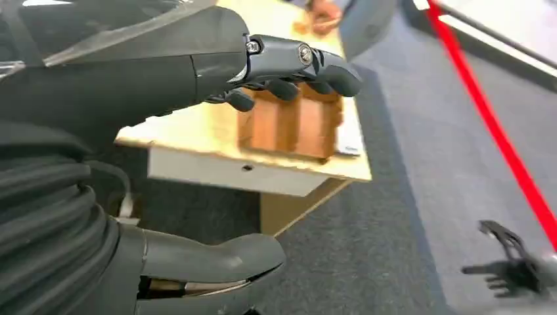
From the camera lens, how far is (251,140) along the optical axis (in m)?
0.54

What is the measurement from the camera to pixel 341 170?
0.64 m

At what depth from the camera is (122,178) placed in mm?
1038

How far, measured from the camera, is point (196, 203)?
1.11 metres

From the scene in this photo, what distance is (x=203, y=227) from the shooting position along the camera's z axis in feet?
3.51

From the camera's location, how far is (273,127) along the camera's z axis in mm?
576

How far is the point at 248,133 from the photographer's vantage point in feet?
1.77

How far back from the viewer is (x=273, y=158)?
0.56 m
